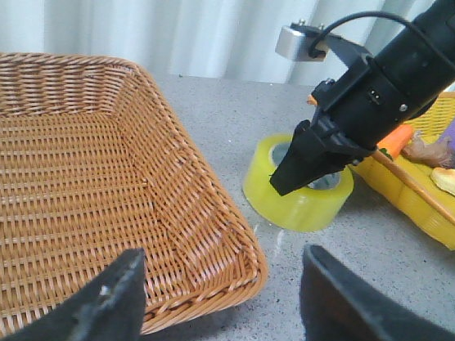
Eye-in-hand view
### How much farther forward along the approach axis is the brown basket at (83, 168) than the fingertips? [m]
Approx. 0.265 m.

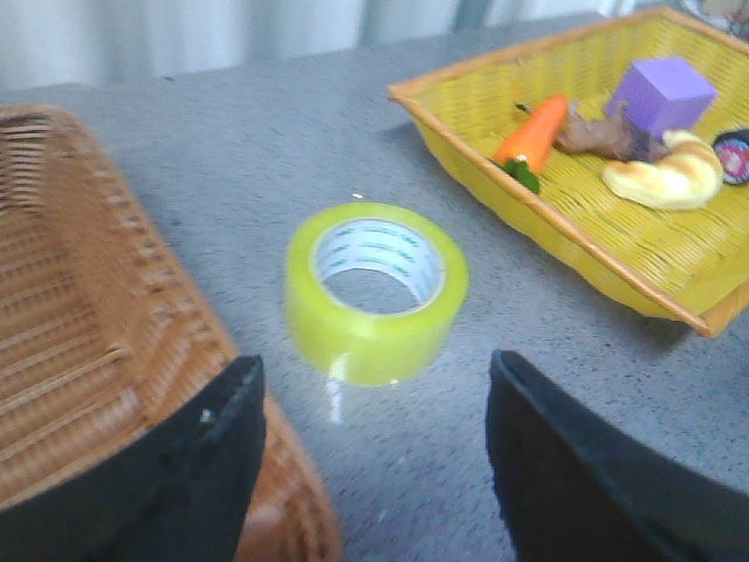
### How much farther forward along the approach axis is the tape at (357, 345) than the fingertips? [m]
Approx. 0.179 m.

